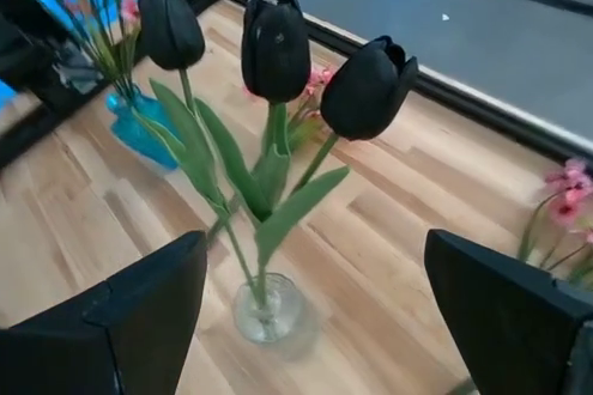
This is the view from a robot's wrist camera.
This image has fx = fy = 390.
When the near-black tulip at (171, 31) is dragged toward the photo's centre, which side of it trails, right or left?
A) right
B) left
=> B
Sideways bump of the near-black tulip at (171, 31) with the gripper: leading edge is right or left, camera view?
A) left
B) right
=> A
